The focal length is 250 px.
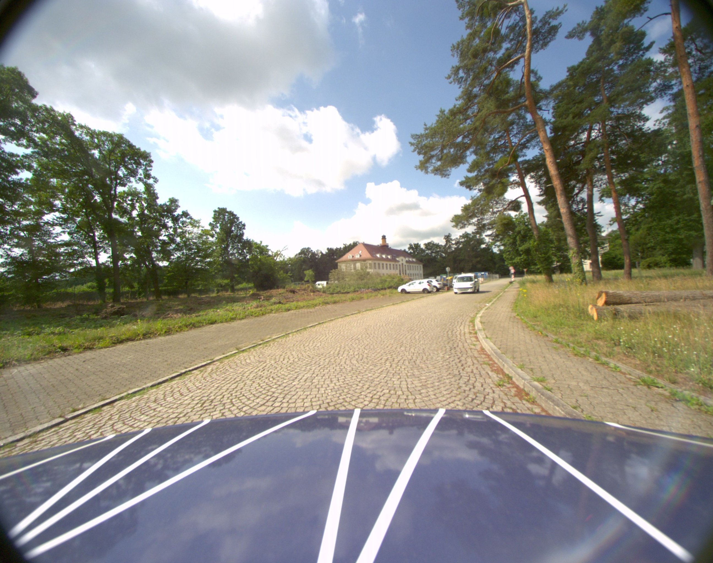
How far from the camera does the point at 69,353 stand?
281 inches

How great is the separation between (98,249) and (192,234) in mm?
12412

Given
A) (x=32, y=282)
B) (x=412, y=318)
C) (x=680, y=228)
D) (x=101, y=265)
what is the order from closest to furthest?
(x=412, y=318) → (x=32, y=282) → (x=101, y=265) → (x=680, y=228)

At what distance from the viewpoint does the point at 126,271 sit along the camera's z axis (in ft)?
124

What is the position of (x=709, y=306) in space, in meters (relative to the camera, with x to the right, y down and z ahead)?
(7.55, 0.48, 5.37)

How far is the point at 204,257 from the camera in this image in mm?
47965

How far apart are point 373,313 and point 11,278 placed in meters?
38.0

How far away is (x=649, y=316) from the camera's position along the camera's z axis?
5.33 meters

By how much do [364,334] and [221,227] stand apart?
67.4m

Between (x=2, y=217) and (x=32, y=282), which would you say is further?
(x=32, y=282)

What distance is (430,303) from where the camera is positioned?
671 inches

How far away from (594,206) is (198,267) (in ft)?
203

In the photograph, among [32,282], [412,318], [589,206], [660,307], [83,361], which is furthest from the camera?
[32,282]

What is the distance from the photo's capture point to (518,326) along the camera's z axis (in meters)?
7.63

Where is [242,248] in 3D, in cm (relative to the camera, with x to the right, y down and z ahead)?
(-2986, -914, 6499)

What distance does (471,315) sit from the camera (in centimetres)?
1105

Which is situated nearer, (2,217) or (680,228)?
(2,217)

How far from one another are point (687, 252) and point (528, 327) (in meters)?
61.9

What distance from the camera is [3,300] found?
25508 mm

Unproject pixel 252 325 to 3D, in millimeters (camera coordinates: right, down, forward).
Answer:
(-4823, 1860, 11447)

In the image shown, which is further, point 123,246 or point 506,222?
point 123,246

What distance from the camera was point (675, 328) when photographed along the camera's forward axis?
480 cm

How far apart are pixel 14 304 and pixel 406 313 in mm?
47815
